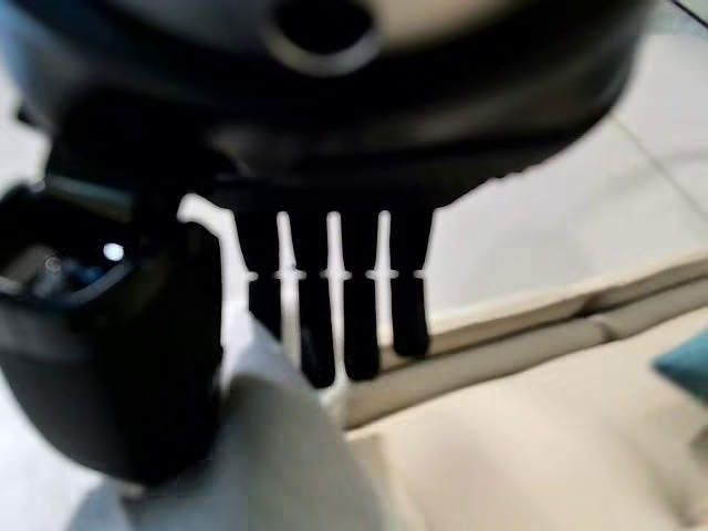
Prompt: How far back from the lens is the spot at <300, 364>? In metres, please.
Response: Approx. 0.107 metres

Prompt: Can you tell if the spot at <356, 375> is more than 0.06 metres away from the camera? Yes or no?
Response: Yes

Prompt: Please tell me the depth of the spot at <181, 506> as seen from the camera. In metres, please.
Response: Approx. 0.069 metres

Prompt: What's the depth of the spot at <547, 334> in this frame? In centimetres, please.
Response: Approx. 42.2 centimetres

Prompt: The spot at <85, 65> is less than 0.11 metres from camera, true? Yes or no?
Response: Yes

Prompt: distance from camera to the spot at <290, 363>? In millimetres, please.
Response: Approx. 90 millimetres

